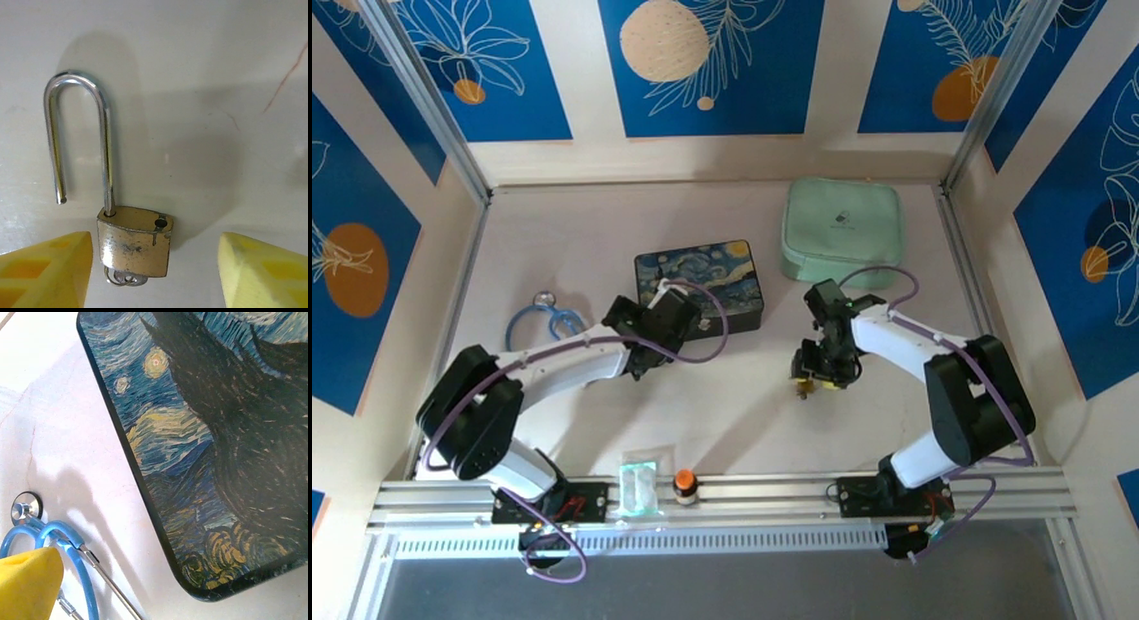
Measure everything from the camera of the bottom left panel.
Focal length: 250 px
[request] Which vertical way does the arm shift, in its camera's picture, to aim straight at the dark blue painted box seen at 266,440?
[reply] Up
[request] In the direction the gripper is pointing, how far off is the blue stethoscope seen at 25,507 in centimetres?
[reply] About 16.4 cm
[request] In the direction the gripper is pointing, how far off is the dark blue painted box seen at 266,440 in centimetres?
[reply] About 1.2 cm
